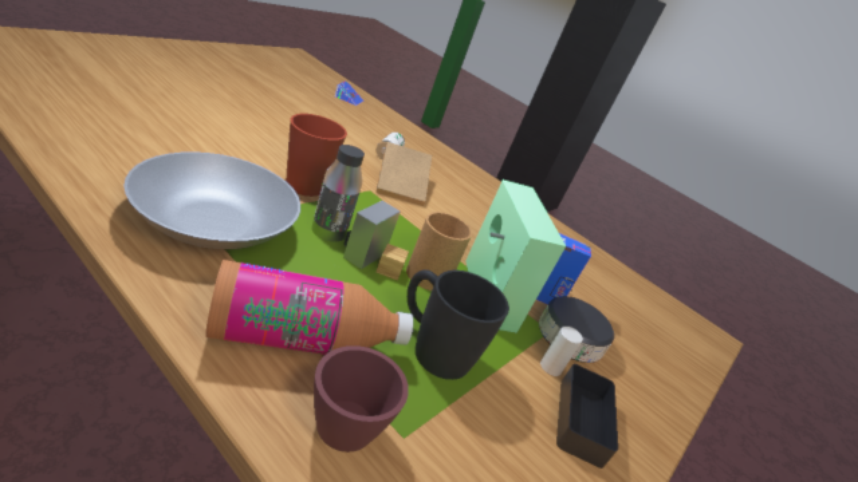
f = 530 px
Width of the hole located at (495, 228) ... 0.036 metres
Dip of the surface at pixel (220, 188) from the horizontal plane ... 34°
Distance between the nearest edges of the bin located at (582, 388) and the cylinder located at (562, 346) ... 0.006 metres
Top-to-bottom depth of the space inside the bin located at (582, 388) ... 0.025 metres
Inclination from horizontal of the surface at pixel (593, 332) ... 1°
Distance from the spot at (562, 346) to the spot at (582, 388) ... 0.058 metres
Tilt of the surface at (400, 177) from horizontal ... 23°
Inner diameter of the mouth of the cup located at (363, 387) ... 0.065 metres
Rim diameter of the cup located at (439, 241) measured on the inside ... 0.052 metres
